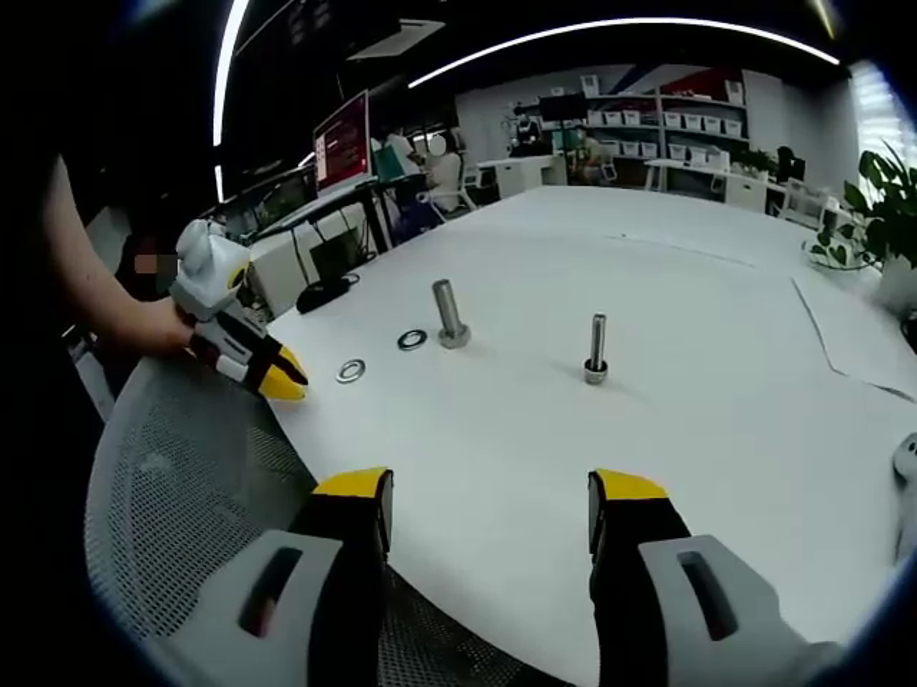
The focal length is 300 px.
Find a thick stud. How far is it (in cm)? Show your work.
Pixel: (452, 312)
Edges: (446, 280), (455, 346)
Size in the image = √((455 − 446)² + (346 − 280)²) = 67 px
Actual size ≈ 6.9 cm
Depth = focal length × actual size ÷ size in the image = 300 × 6.9 ÷ 67 = 30.9 cm
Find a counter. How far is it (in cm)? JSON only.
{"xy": [688, 430], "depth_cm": 17.6}
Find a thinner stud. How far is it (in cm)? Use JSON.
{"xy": [595, 349], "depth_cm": 22.3}
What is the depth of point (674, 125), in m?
3.168
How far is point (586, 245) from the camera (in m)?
0.488
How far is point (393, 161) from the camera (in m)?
1.868
